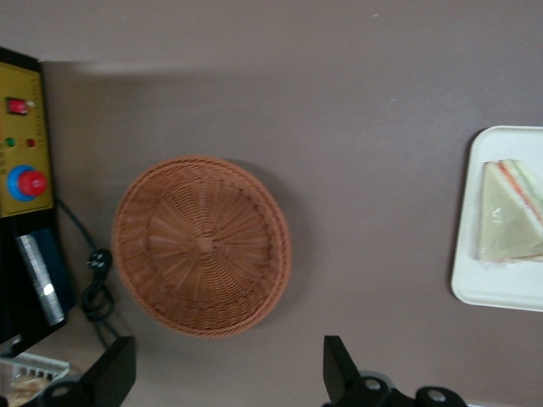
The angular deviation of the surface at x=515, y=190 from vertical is 88°.
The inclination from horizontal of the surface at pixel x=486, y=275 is 0°.
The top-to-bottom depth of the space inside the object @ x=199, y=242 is 4 cm.
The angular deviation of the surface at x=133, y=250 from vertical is 39°.
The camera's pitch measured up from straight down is 13°.
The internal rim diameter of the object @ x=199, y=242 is 27 cm.
